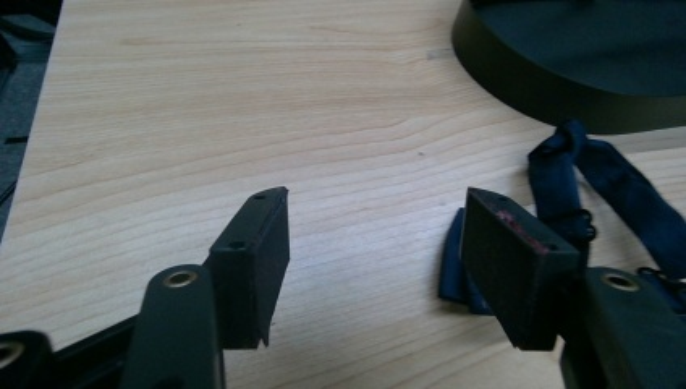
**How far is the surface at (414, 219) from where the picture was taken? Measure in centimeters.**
16.2 cm

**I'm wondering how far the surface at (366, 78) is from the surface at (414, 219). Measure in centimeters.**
9.9 cm

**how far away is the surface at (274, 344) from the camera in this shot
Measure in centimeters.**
12.7 cm

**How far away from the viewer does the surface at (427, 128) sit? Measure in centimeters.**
19.5 cm

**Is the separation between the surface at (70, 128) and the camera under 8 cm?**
no

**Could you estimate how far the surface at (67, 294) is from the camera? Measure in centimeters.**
13.0 cm

